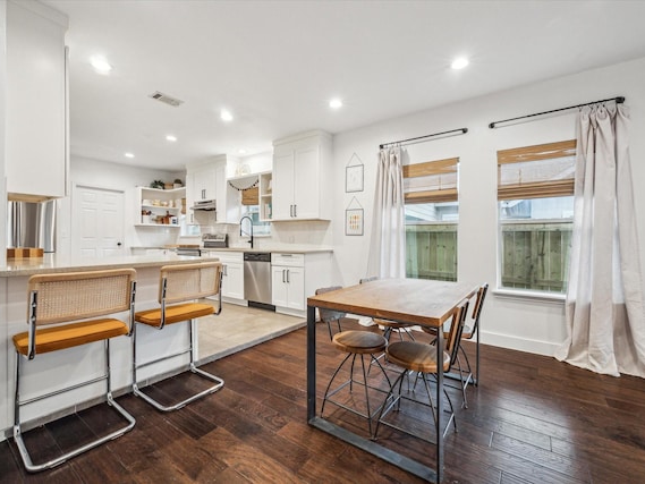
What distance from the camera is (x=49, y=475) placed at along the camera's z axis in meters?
1.46

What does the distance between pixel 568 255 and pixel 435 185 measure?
58.6 inches

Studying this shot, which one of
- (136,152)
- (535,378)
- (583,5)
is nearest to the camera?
(583,5)

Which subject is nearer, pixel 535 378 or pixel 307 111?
pixel 535 378

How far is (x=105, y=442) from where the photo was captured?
5.59 ft

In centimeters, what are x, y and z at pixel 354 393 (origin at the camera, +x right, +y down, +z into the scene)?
(23, 112, 227)

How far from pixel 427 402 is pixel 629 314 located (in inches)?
78.1

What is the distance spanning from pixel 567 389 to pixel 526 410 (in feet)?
1.94

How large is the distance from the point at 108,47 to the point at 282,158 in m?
2.55

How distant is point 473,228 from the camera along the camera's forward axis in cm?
346

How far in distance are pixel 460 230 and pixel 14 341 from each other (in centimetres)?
385

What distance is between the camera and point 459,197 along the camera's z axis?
11.6 ft

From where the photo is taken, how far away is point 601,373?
2648 millimetres

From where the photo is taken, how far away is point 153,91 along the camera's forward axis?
3.19 m

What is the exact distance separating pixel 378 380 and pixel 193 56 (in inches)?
123

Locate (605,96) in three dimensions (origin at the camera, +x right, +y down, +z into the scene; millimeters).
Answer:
(2559, -1314, 2824)

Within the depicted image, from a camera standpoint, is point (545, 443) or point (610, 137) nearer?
point (545, 443)

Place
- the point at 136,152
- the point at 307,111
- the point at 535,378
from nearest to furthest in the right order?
the point at 535,378
the point at 307,111
the point at 136,152

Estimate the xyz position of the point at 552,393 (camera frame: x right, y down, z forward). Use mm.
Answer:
(1701, 1124, 2304)

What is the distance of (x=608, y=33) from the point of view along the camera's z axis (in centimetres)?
237

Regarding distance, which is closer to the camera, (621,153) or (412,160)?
(621,153)

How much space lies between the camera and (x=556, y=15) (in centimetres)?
217

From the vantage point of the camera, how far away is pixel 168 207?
681cm
